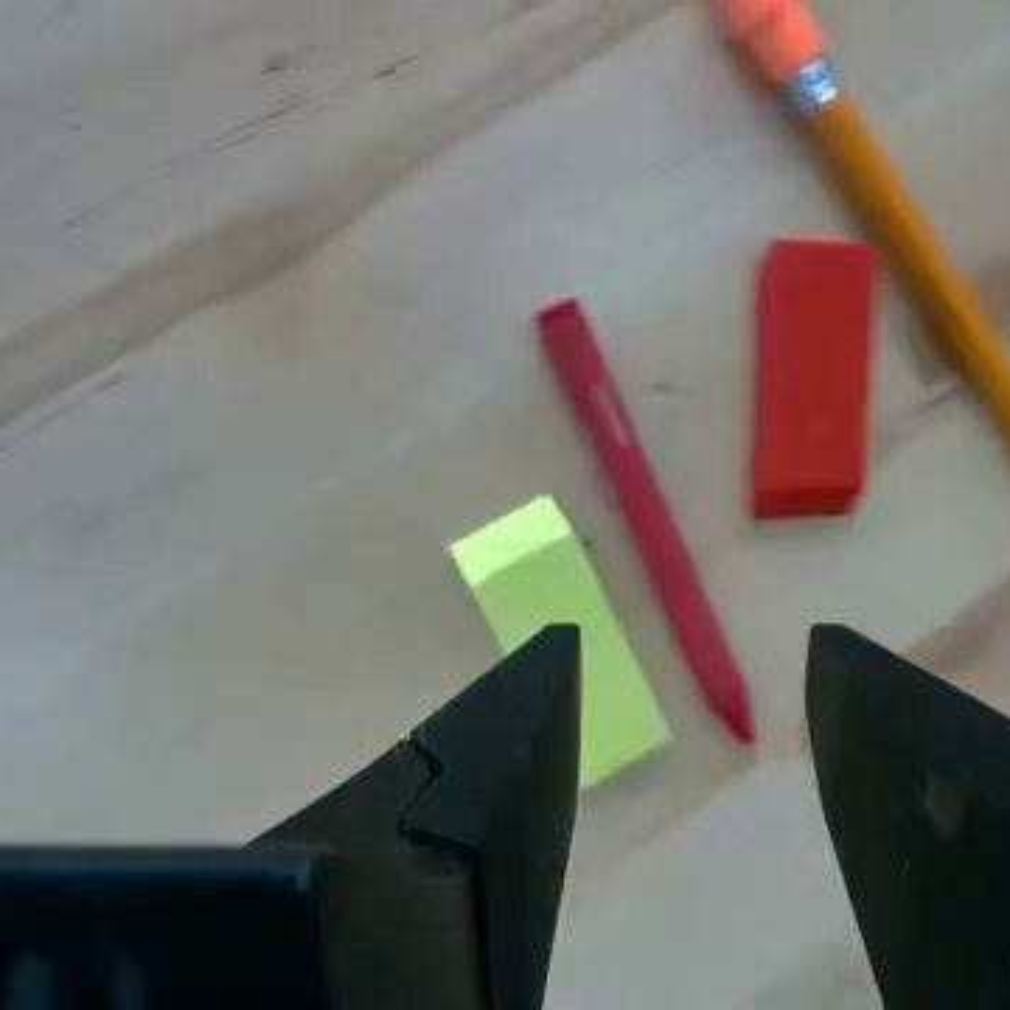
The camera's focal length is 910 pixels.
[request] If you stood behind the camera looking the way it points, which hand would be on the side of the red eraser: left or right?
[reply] Right.
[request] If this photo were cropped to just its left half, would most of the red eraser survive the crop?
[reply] No.
